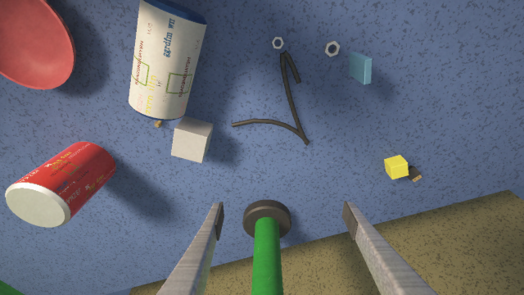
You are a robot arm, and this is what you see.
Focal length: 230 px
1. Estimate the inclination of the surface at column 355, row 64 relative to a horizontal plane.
approximately 90 degrees
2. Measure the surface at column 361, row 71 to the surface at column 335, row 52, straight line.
approximately 2 inches
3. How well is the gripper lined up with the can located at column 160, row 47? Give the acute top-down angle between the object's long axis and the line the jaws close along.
approximately 67 degrees
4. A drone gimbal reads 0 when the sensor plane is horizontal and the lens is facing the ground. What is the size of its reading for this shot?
approximately 30 degrees
